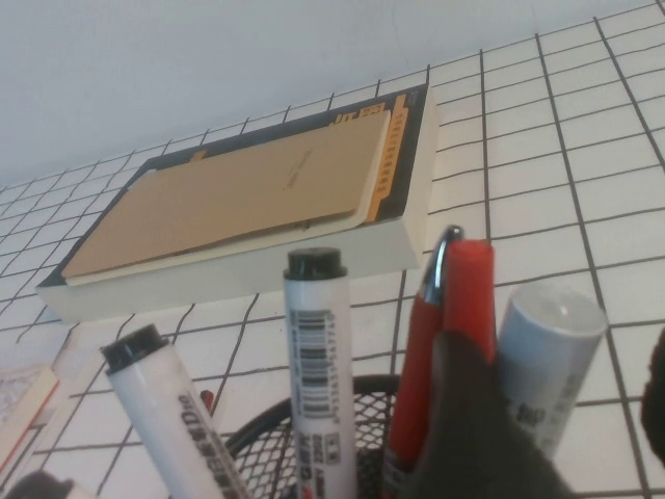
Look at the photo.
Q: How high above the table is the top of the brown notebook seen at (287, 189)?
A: The top of the brown notebook seen at (287, 189) is 4.4 cm above the table.
